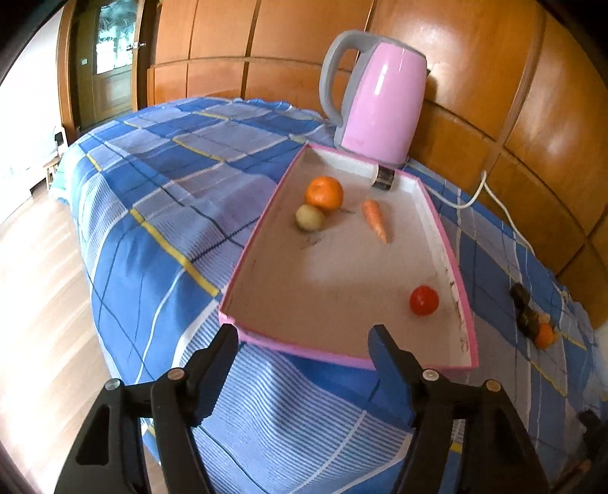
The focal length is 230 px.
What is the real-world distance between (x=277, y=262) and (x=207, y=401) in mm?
136

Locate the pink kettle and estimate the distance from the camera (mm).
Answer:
[380,110], 304 mm

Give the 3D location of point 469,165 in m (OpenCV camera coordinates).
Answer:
(0.394, -0.234, 0.407)

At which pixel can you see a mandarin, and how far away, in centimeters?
(324, 193), 22.7 centimeters

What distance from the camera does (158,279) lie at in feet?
0.553

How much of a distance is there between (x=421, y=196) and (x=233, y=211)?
25.8 centimetres

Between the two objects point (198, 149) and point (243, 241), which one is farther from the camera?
point (198, 149)

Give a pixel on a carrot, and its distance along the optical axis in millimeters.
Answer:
[374,220], 241 millimeters

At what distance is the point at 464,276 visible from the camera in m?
0.239

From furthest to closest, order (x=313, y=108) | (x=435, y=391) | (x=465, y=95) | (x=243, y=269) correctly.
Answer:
(x=313, y=108), (x=465, y=95), (x=243, y=269), (x=435, y=391)

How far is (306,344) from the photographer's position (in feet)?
0.501

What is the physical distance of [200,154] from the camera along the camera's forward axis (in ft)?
1.050

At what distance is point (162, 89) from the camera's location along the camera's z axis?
0.789 meters

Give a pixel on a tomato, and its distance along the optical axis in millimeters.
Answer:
(424,300), 170 millimeters

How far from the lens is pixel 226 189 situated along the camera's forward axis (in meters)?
0.252

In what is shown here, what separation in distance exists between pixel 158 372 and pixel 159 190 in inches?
8.06

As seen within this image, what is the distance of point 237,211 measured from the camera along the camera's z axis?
22.5cm

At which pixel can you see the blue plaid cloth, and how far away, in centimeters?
(160, 198), 22.6 centimeters

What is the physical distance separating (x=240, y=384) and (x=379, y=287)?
13.7 cm

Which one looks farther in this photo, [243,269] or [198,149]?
[198,149]

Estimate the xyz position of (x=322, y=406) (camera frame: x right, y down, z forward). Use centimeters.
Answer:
(1.3, 9.1, 13.0)

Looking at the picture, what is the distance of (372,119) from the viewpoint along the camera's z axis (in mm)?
318

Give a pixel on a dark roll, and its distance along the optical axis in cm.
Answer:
(384, 179), 29.7 cm
